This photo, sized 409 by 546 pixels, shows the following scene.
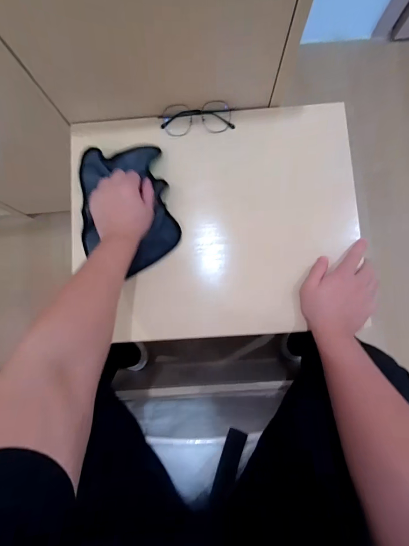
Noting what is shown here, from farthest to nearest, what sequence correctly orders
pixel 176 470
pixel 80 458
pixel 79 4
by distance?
pixel 176 470 → pixel 79 4 → pixel 80 458

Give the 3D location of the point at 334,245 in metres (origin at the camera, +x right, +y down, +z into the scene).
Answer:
(0.220, -0.046, 0.502)

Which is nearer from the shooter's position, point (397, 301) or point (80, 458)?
point (80, 458)

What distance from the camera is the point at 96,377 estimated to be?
0.347 m

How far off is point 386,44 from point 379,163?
0.398 metres

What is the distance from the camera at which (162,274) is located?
20.42 inches

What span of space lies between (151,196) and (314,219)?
0.925 feet

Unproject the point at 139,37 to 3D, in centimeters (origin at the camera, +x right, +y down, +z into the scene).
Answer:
(-9.7, -35.2, 44.3)

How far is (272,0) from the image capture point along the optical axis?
431mm

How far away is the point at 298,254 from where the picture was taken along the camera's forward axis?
51.0cm

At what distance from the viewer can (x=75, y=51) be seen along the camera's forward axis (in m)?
0.426

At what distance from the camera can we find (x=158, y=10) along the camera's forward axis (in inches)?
17.09

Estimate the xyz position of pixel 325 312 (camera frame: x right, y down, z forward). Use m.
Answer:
(0.184, 0.061, 0.450)

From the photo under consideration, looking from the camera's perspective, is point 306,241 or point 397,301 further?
point 397,301

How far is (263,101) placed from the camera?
1.719 feet

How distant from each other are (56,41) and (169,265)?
35.3 centimetres

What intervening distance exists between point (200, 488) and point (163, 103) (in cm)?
64.7

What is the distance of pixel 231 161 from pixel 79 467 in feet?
1.561

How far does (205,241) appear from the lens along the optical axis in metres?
0.525

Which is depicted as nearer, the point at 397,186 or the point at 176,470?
the point at 176,470

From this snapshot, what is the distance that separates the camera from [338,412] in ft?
1.230

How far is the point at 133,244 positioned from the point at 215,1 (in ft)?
1.243

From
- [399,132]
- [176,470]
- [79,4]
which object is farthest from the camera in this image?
[399,132]
